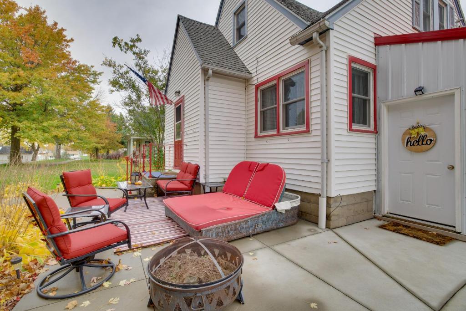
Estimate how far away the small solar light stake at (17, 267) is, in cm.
215.2
